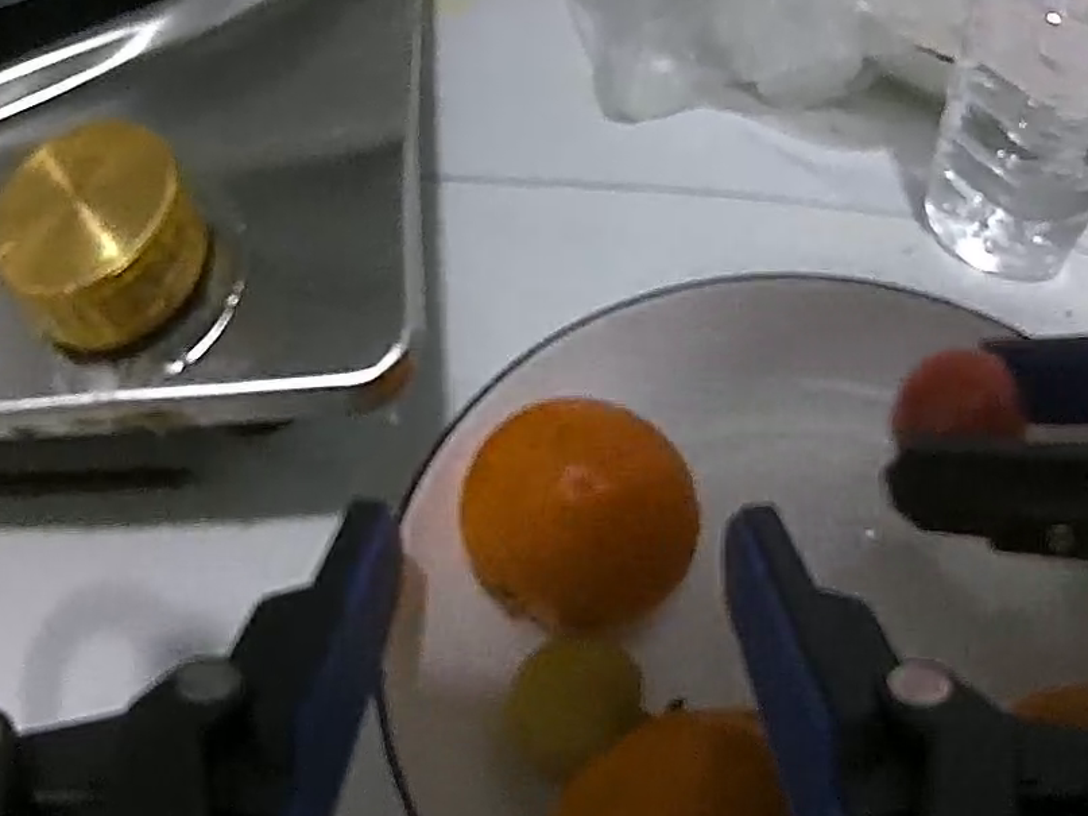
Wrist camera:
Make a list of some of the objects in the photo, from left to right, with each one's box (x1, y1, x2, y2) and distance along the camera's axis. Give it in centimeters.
1. orange fruit: [460, 398, 701, 631]; 13.6 cm
2. green grape: [503, 637, 644, 781]; 12.6 cm

